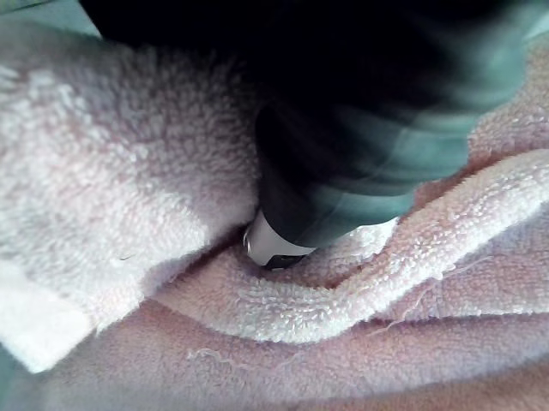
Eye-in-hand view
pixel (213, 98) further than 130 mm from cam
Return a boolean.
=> False
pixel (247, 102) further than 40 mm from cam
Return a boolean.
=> True
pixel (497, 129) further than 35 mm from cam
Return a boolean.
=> True
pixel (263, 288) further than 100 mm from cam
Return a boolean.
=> False
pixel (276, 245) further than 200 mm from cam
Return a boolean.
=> False
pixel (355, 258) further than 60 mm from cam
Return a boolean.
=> True
